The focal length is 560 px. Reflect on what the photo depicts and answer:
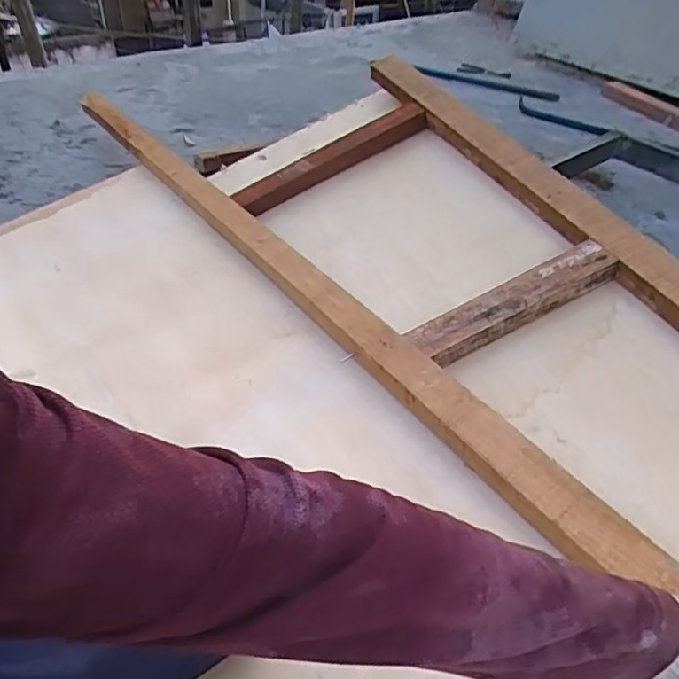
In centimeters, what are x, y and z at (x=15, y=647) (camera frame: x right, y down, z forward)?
(-22.4, 21.3, 38.9)

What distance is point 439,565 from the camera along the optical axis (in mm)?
285

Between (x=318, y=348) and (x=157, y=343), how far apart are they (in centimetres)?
26.5

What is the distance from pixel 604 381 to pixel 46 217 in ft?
3.435

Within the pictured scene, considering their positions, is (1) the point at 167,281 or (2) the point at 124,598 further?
(1) the point at 167,281

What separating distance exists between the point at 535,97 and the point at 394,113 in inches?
45.37

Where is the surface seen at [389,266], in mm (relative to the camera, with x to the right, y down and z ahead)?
(81, -118, 907)

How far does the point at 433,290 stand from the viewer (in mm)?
860

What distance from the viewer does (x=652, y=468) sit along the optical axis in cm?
63.0

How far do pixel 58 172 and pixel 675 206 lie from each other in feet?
5.033

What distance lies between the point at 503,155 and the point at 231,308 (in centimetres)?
52.1

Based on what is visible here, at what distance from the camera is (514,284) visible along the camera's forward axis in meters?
0.793

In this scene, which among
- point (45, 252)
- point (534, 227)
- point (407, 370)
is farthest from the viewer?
point (45, 252)

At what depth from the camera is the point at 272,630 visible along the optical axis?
261 millimetres

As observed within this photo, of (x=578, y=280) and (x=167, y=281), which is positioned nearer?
(x=578, y=280)

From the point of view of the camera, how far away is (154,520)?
212mm

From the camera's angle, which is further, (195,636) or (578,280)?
(578,280)

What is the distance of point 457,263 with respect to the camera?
0.876m

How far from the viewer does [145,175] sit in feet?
3.884

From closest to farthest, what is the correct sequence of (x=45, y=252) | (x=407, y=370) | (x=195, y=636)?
1. (x=195, y=636)
2. (x=407, y=370)
3. (x=45, y=252)

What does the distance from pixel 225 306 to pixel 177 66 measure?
1.567 meters

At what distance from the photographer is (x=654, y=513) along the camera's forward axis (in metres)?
0.608

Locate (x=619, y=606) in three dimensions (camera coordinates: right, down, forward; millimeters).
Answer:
(162, 155, 325)
